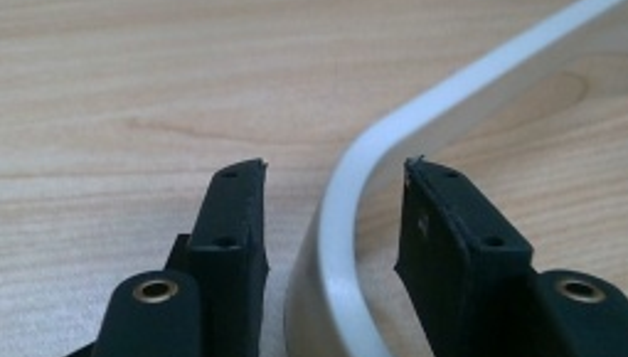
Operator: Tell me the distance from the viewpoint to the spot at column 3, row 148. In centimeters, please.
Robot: roughly 12.4 cm
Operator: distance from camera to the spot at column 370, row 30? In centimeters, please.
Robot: roughly 17.3 cm
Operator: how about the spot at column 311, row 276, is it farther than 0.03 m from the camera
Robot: yes
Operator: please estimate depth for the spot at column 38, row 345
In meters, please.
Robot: roughly 0.100 m
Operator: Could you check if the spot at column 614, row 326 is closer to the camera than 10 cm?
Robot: yes
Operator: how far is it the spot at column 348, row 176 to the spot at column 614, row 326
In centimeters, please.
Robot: roughly 4.9 cm
